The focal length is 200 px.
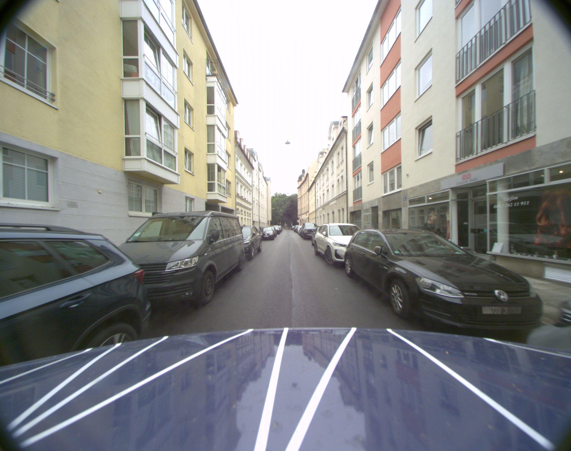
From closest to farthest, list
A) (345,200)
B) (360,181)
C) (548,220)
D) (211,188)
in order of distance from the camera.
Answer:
(548,220), (211,188), (360,181), (345,200)

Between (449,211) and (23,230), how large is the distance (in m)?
12.8

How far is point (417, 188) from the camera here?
9.08m

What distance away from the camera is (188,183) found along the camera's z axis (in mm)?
11387

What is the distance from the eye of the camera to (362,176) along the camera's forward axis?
624 inches

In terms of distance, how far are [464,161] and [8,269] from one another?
9879 mm

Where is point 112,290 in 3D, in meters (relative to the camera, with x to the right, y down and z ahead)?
(-1.75, 0.62, 2.01)

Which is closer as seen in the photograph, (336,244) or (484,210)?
(336,244)

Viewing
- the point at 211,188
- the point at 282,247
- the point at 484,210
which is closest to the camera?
the point at 484,210

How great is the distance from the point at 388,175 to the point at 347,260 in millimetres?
8150

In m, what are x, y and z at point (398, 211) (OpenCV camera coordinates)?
(6.18, -0.87, 11.09)

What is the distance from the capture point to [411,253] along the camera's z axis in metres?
4.92

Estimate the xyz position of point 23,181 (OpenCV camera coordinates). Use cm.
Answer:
(-585, -103, 446)

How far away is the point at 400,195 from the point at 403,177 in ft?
3.11

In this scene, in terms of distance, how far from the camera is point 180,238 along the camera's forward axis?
5.38 meters

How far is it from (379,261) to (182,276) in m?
3.72

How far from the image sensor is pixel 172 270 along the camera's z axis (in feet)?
11.2

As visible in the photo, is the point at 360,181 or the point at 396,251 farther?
the point at 360,181

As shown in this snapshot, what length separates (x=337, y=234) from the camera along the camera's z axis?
1024cm

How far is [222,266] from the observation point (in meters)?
5.10

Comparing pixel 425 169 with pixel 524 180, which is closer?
pixel 524 180

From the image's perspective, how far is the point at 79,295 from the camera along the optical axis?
170 centimetres

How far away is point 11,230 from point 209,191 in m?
10.4
